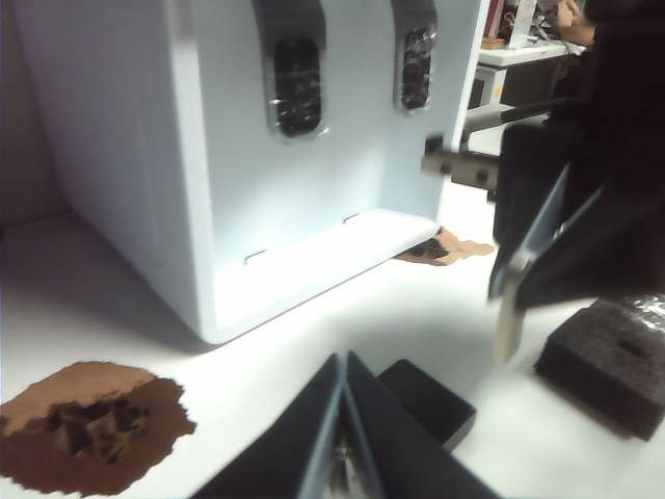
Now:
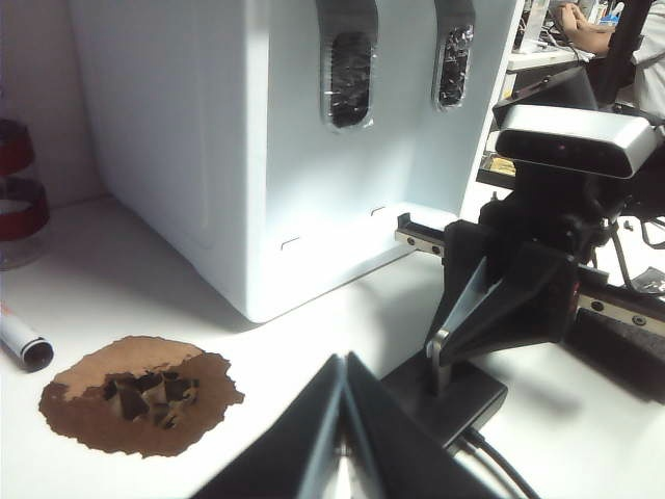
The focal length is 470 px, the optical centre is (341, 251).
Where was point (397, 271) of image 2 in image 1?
[368, 283]
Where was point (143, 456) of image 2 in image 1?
[83, 495]
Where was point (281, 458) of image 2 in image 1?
on the gripper
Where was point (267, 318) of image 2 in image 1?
[226, 339]
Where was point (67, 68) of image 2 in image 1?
[19, 80]
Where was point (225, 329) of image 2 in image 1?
[182, 352]
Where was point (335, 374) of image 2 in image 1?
on the gripper
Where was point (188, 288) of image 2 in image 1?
[147, 307]
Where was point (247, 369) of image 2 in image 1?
[202, 395]
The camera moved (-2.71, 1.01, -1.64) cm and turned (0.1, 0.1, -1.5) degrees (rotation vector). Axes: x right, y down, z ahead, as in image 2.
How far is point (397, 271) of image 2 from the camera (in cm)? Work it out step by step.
In image 1: (368, 283)
Lens distortion: small
Without the rotation = (368, 283) rotated by (-0.1, -0.1, 1.5) degrees = (366, 285)
Shift in x = 366 - 397 = -31 px
Pixels from centre = 366 - 341 = 25 px
Depth = (focal length * move right - pixels from centre * move ahead) / shift = (470 * (-2.71) - 25 * (-1.64)) / (-31) = (-1273.7 - (-41)) / (-31) = -1232.7 / (-31) = 39.8 cm
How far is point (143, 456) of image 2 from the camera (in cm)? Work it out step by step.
In image 1: (83, 495)
Lens distortion: small
Without the rotation = (83, 495) rotated by (-0.1, -0.1, 1.5) degrees = (75, 489)
Shift in x = 75 - 143 = -68 px
Pixels from centre = 75 - 341 = -266 px
Depth = (focal length * move right - pixels from centre * move ahead) / shift = (470 * (-2.71) - (-266) * (-1.64)) / (-68) = (-1273.7 - 436.24) / (-68) = -1709.94 / (-68) = 25.1 cm
